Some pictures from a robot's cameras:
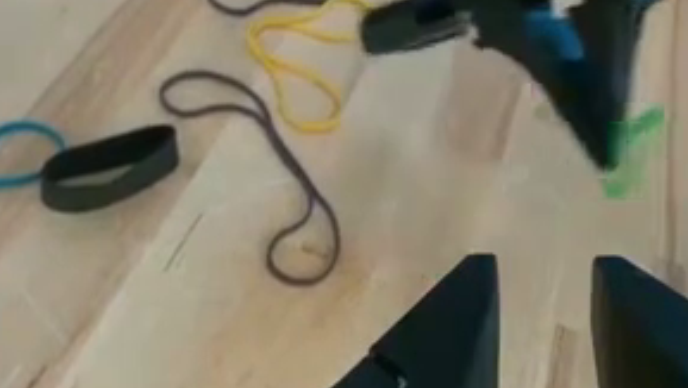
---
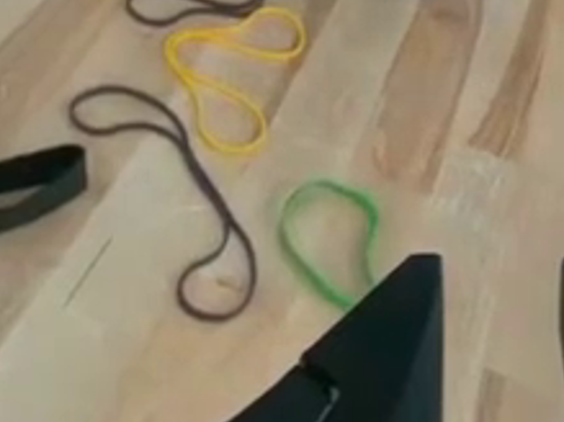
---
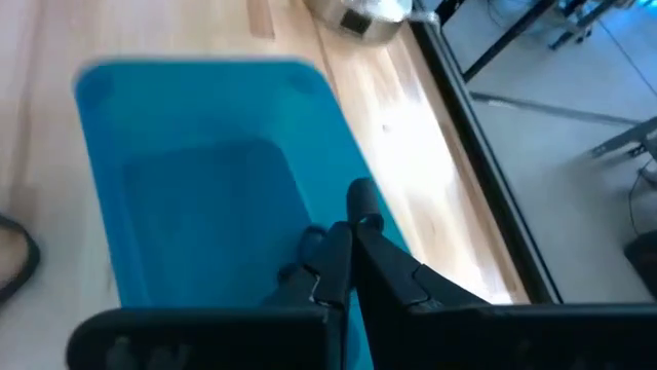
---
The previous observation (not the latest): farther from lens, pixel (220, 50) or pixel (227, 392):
pixel (220, 50)
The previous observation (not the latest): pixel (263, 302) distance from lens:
357 mm
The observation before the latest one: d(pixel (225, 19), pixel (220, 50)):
25 mm
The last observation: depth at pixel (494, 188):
316 mm
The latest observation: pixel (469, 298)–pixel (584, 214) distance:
2491 mm
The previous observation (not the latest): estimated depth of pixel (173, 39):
434 mm
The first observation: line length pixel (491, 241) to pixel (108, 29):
214 mm
